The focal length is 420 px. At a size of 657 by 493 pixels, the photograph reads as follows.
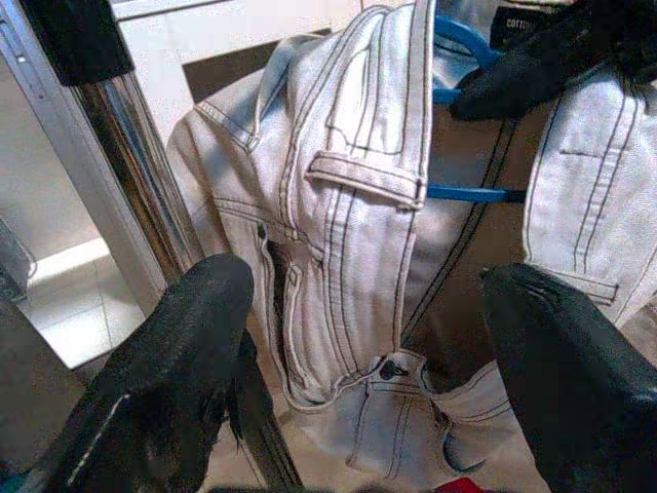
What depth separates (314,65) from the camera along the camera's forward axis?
19.8 centimetres

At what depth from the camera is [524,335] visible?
8.0cm

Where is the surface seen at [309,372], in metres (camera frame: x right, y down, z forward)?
(-0.012, 0.075, 0.257)

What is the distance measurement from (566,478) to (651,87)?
6.90 inches

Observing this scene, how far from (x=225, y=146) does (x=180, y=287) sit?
0.18 meters

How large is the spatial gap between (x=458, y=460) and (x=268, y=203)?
0.21 meters

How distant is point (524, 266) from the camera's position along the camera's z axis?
0.09m

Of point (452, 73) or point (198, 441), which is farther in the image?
point (452, 73)

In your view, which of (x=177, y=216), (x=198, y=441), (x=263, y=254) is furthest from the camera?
(x=263, y=254)

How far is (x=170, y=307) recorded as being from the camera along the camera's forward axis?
73 mm

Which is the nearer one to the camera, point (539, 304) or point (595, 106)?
point (539, 304)

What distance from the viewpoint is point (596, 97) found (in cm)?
17.4

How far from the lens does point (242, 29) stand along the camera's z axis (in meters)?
0.56

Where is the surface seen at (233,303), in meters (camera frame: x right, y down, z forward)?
(-0.020, 0.011, 0.086)

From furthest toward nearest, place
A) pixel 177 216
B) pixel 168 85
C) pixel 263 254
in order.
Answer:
pixel 168 85
pixel 263 254
pixel 177 216

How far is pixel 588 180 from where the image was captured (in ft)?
0.59

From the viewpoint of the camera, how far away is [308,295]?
0.22 metres

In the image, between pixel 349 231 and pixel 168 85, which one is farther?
pixel 168 85

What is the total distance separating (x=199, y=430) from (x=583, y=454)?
0.06 m

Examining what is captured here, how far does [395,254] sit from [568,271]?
0.08 m

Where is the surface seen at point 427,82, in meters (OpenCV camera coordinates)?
(0.041, -0.070, 0.173)

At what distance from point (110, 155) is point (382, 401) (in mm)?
250

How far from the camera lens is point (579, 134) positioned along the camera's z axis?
17.9 centimetres
